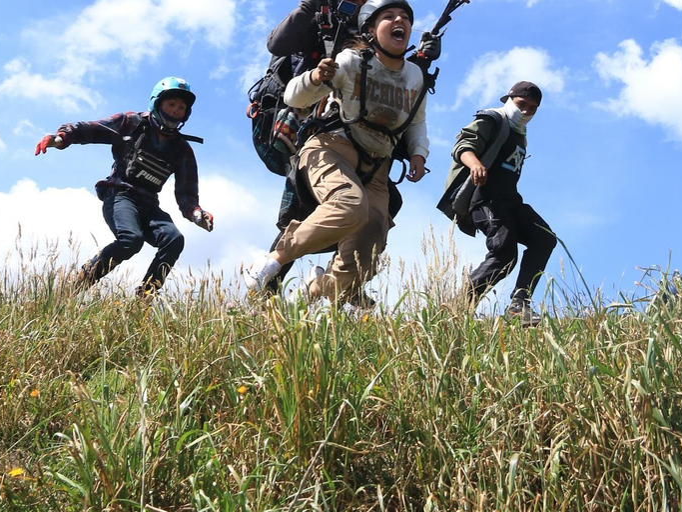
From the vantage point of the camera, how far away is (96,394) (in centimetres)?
351

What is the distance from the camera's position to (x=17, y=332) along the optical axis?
13.3ft

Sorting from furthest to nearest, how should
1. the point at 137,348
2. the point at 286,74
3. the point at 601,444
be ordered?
the point at 286,74 → the point at 137,348 → the point at 601,444

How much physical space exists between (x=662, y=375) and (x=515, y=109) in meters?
4.42

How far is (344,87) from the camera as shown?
209 inches

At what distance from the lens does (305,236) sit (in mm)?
5049

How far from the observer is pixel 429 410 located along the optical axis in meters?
2.79

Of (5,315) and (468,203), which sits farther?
(468,203)

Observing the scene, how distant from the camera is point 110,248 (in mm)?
6882

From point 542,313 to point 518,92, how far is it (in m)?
3.99

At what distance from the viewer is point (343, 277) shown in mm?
5379

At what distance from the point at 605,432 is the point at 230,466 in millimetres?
1276

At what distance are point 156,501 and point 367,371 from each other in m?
1.03

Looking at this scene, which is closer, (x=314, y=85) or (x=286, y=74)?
(x=314, y=85)

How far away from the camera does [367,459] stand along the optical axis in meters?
2.81

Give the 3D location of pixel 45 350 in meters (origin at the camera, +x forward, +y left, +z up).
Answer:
(3.95, 1.58, -0.50)

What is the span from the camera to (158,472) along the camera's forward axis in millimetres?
2645

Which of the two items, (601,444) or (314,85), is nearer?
(601,444)

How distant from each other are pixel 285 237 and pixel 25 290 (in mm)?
1876

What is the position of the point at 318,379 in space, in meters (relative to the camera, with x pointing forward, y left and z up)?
(2.74, 0.09, -0.46)

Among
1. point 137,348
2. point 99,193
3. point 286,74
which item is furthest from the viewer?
point 99,193

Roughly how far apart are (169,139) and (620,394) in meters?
5.96

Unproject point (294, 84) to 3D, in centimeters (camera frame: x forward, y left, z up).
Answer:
(513, 33, 119)
